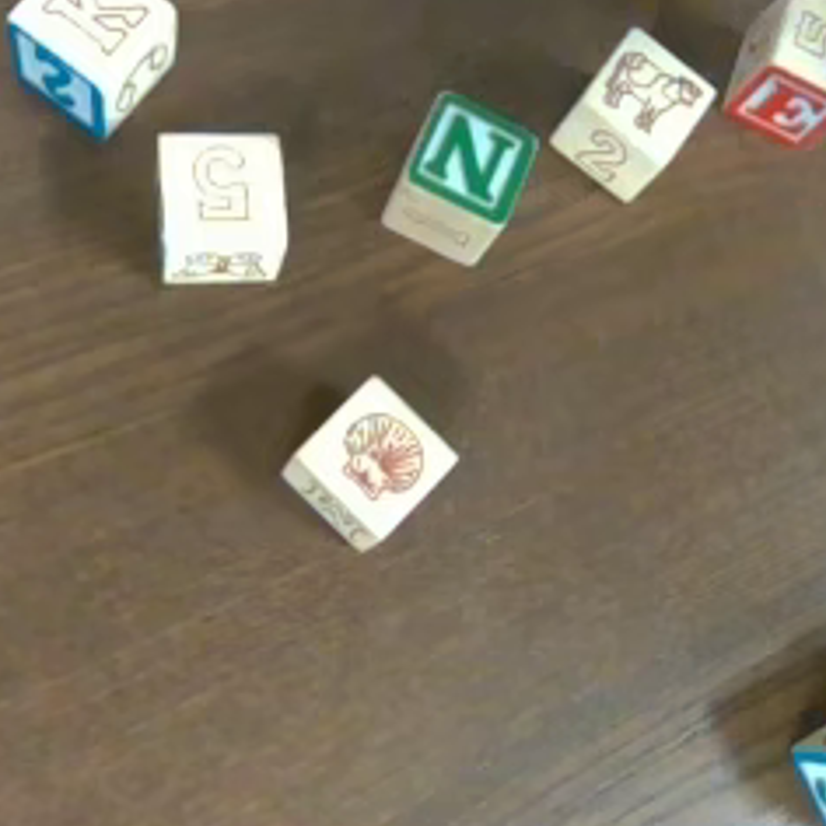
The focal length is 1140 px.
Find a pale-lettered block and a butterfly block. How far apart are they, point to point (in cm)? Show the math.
Pale-lettered block: at (92, 15), depth: about 28.2 cm
Butterfly block: at (372, 463), depth: about 28.1 cm
Gap across the image: about 13.2 cm
Depth gap = 28.2 - 28.1 = 0.1 cm
Total distance = sqrt(gap across the image^2 + depth gap^2) = sqrt(13.2^2 + 0.1^2) = 13.2 cm
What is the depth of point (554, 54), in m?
0.35
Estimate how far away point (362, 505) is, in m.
0.28
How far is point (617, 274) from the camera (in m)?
0.34
